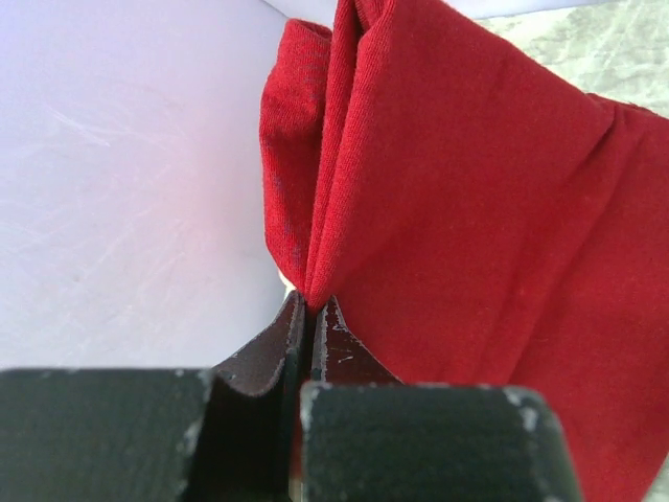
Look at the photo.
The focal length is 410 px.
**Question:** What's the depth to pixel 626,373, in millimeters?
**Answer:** 223 mm

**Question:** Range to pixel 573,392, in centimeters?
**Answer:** 22.4 cm

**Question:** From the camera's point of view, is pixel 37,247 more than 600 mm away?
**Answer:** nope

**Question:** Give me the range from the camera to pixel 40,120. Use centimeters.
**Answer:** 28.1 cm

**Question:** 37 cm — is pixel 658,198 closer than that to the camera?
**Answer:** yep

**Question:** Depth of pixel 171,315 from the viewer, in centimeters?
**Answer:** 38.8 cm

